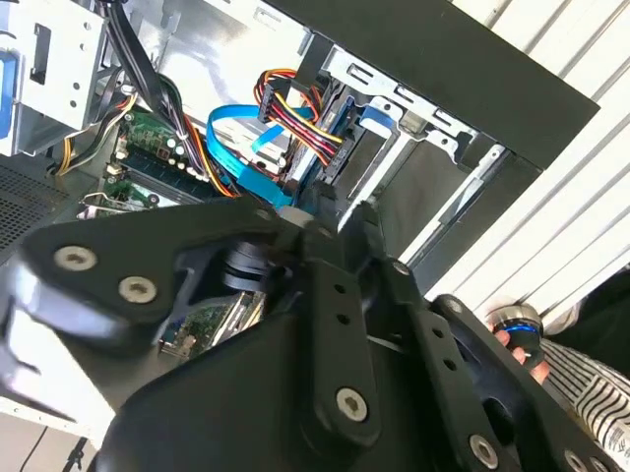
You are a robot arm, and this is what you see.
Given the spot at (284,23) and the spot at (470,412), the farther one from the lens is the spot at (284,23).
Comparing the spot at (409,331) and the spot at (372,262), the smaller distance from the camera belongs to the spot at (409,331).
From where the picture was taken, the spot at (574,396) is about 68.7 centimeters away.
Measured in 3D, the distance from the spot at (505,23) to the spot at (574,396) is 67.2 centimeters.
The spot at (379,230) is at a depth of 15.0 centimeters.
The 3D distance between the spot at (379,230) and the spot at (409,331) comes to 5.7 centimeters.
